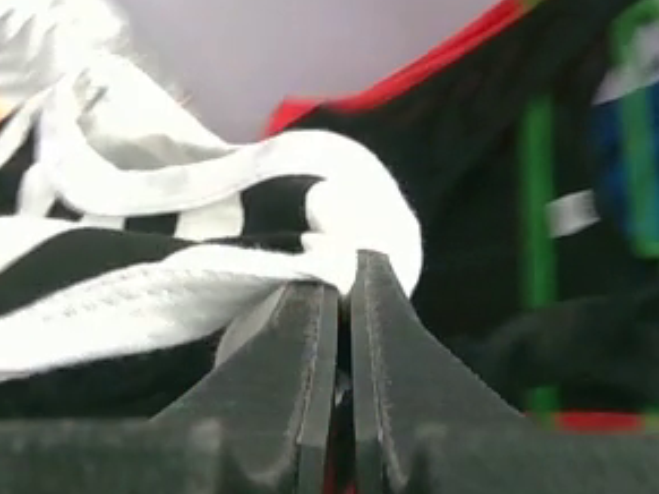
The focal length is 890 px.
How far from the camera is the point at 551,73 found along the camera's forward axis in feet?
1.611

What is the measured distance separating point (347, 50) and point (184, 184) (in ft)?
1.924

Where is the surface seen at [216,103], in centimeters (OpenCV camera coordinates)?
(-10.6, -13.6, 83.2)

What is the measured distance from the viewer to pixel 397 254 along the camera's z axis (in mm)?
143

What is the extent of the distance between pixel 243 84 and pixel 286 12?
9.0 centimetres

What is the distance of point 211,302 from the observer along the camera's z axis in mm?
134

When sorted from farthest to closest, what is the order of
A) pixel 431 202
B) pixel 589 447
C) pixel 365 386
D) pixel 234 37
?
pixel 234 37 > pixel 431 202 > pixel 365 386 > pixel 589 447

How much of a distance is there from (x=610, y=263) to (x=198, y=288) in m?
0.333

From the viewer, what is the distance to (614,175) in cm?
45.3

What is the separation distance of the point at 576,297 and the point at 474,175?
10.9cm

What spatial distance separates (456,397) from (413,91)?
48.6cm

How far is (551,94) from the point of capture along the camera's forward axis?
494 mm

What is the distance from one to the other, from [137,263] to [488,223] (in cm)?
37.8

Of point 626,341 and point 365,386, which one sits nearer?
point 365,386

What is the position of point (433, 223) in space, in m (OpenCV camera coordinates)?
(0.060, -0.014, 0.511)

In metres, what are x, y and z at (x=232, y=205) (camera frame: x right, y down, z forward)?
(-0.017, -0.008, 0.158)

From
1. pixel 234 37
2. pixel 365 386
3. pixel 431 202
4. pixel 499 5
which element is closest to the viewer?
pixel 365 386

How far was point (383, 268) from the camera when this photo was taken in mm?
132

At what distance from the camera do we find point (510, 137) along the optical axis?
504mm

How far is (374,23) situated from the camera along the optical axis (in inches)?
27.83

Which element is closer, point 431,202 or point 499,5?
point 431,202

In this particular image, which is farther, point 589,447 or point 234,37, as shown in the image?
point 234,37

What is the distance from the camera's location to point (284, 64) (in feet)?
2.531
